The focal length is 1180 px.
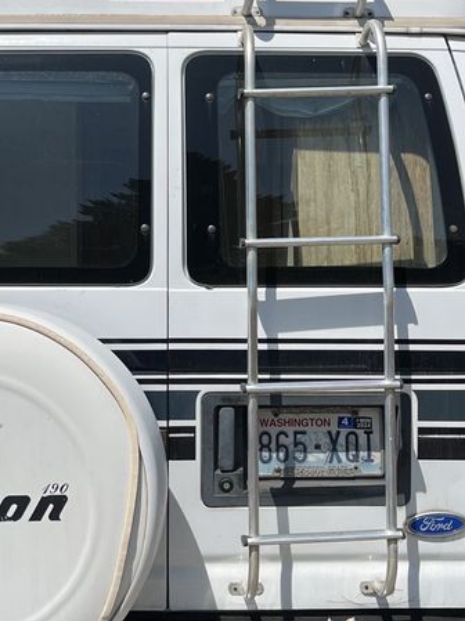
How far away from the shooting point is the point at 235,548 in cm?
324

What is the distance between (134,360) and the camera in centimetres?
319

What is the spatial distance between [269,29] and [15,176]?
812 millimetres

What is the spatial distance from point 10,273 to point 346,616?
127cm

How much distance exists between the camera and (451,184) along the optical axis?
128 inches

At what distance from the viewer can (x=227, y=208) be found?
3.23m

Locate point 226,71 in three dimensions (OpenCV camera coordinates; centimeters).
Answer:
(-2, -66, 324)

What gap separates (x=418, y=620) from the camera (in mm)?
3260

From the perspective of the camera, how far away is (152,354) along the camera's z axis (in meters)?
3.19

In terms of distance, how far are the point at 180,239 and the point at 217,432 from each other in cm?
52

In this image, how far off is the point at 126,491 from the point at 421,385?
2.84 feet

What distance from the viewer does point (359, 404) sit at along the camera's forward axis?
323cm

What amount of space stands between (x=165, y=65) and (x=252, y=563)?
1.35 meters

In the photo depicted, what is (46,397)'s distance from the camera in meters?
2.84

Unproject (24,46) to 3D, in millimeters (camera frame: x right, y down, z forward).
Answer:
(-580, -734, 3222)

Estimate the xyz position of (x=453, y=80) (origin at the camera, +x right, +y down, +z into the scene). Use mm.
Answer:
(616, -640, 3285)

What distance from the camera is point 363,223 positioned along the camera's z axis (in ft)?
10.9

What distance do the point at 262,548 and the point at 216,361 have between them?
1.64ft
